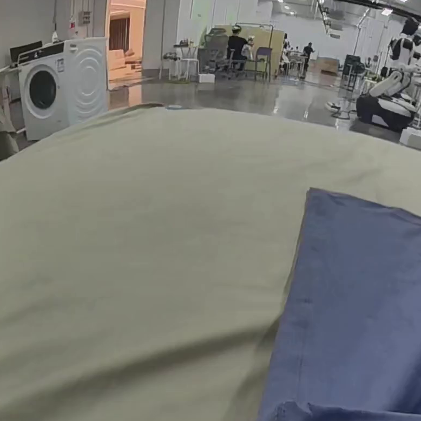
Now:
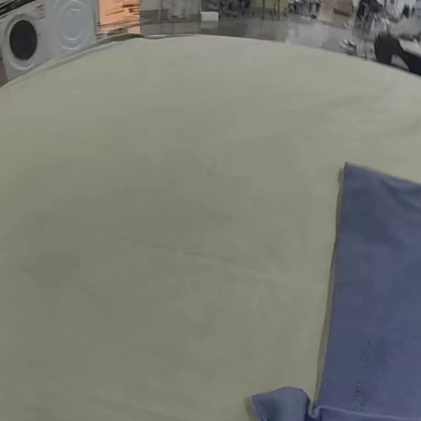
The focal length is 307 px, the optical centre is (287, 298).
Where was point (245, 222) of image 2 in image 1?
[261, 222]
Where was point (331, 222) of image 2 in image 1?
[301, 223]
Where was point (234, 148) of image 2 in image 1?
[251, 191]
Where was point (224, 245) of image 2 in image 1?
[253, 229]
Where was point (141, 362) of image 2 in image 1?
[222, 262]
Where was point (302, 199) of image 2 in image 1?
[287, 214]
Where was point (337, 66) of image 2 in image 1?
[314, 136]
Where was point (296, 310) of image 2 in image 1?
[285, 251]
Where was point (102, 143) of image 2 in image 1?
[175, 184]
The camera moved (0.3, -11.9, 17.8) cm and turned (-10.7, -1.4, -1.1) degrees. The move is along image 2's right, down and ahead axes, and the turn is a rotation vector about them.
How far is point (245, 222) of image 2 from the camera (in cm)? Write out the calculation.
Match in image 1: (261, 222)
Lens distortion: small
Without the rotation = (261, 222) rotated by (10.7, 1.4, 1.1) degrees = (269, 157)
Parallax in y = 157 - 222 = -65 px
Pixels from centre = 157 - 298 = -141 px
Depth = (focal length * move down - pixels from centre * move ahead) / parallax = (307 * (-11.9) - (-141) * 17.8) / (-65) = (-3653.3 - (-2509.8)) / (-65) = -1143.5 / (-65) = 17.6 cm
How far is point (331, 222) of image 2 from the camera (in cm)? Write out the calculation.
Match in image 1: (301, 223)
Lens distortion: small
Without the rotation = (301, 223) rotated by (10.7, 1.4, 1.1) degrees = (312, 159)
Parallax in y = 159 - 222 = -63 px
Pixels from centre = 159 - 298 = -139 px
Depth = (focal length * move down - pixels from centre * move ahead) / parallax = (307 * (-11.9) - (-139) * 17.8) / (-63) = (-3653.3 - (-2474.2)) / (-63) = -1179.1 / (-63) = 18.7 cm
